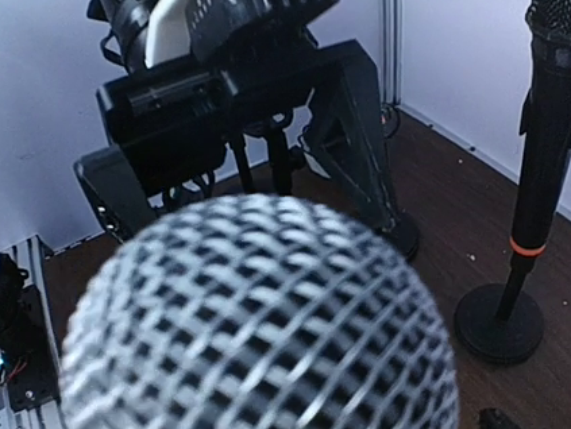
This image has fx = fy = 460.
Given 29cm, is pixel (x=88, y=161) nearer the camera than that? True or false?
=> True.
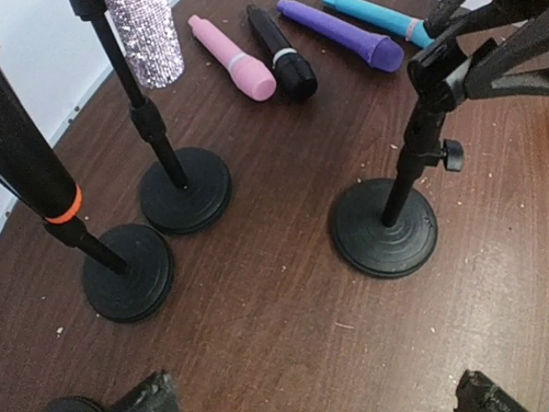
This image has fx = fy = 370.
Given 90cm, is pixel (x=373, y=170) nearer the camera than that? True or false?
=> True.
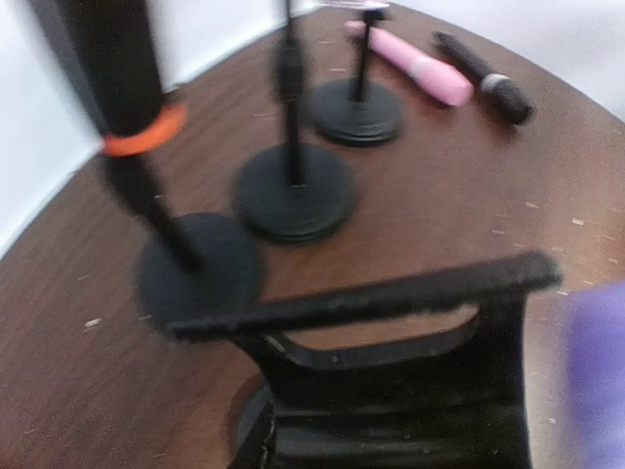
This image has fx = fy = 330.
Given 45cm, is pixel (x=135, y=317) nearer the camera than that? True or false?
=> True.
